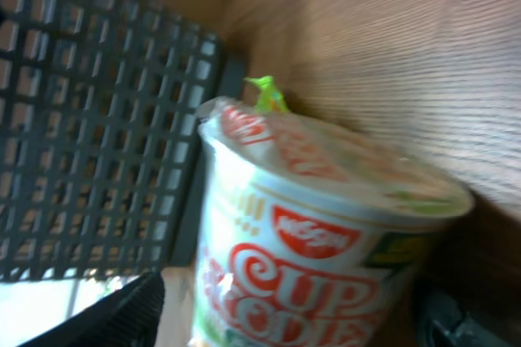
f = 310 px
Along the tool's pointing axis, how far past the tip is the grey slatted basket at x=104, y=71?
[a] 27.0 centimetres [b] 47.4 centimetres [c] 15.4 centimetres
a
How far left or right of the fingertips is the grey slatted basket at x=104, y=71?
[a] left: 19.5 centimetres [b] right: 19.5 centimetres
a
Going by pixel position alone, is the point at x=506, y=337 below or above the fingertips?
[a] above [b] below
b
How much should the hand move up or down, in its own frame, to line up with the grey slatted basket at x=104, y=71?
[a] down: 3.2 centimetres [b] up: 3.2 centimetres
b
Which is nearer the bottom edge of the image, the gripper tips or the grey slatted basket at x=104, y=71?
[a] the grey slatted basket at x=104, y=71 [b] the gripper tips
b
